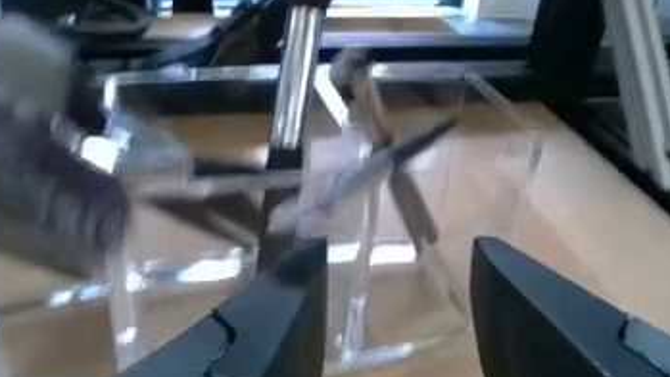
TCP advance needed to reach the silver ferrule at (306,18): 10.4 cm.
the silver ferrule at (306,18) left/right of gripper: Left.
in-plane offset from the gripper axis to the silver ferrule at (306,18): 2.4 cm to the left, then 2.9 cm up.
